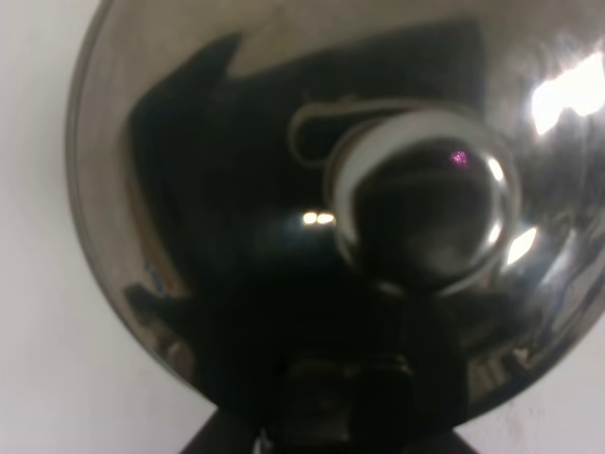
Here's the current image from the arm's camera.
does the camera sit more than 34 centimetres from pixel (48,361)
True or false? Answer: false
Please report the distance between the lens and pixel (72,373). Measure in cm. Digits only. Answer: 20.5
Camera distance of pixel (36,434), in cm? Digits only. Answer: 20.3
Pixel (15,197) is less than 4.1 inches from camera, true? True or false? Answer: false
